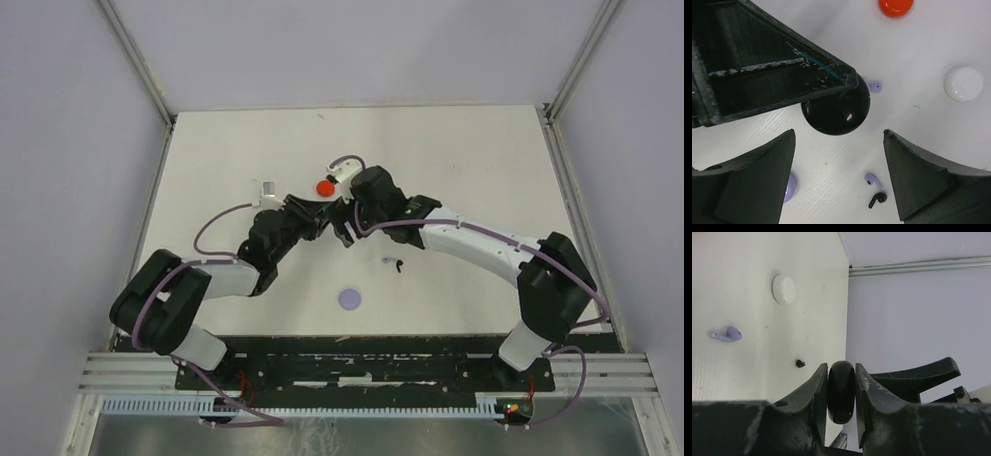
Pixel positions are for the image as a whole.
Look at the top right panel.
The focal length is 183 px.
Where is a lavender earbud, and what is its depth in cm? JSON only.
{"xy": [873, 180], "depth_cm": 26.8}
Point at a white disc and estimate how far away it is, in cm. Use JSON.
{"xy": [964, 83], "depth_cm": 24.7}
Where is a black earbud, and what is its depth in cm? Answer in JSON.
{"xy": [881, 196], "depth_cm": 26.9}
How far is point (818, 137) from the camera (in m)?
0.274
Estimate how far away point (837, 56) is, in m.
0.268
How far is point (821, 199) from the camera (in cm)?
27.8
